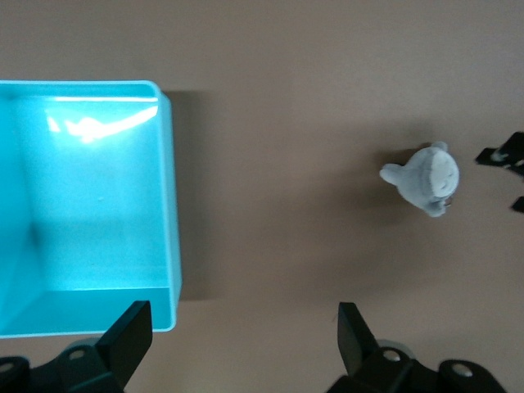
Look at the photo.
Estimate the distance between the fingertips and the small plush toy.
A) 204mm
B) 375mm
B
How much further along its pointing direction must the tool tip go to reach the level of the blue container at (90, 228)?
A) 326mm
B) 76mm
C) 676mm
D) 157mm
A
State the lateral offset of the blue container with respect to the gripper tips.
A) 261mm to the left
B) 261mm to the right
A
